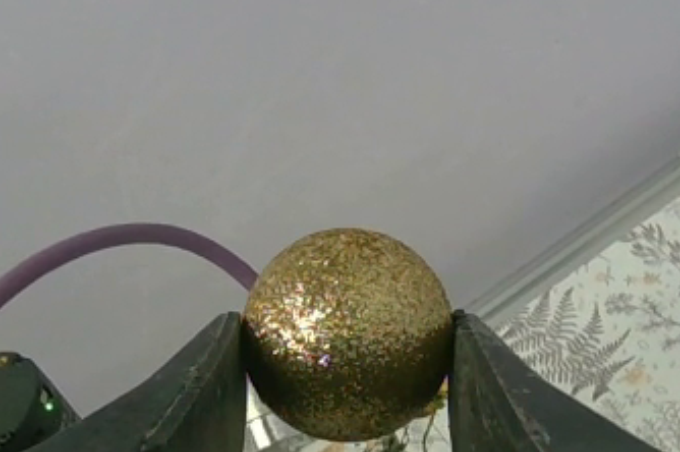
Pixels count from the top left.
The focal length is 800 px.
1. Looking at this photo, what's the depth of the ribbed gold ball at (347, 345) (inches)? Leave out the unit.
5.0
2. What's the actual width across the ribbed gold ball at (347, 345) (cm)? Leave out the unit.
3.5
